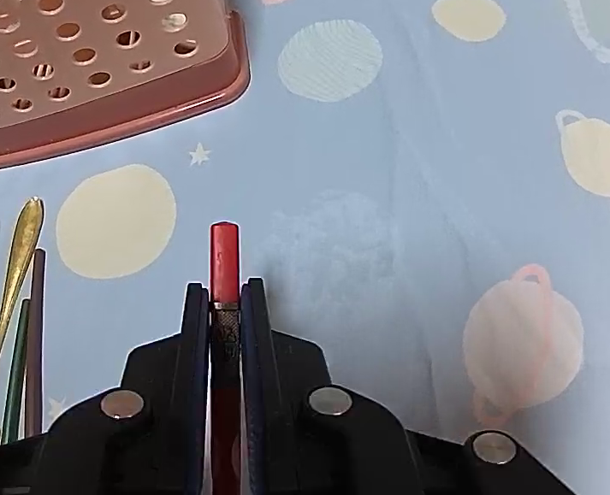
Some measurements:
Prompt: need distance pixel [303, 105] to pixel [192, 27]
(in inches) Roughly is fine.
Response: I get 2 in.

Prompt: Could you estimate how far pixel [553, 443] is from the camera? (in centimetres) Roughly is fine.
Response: It's roughly 14 cm from the lens.

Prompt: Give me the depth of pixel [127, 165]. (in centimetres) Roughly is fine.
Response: Close to 21 cm.

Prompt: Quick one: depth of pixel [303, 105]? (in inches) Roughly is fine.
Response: 8 in from the camera.

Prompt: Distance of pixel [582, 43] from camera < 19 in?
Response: yes

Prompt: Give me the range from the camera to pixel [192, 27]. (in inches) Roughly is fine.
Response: Roughly 7 in from the viewpoint.

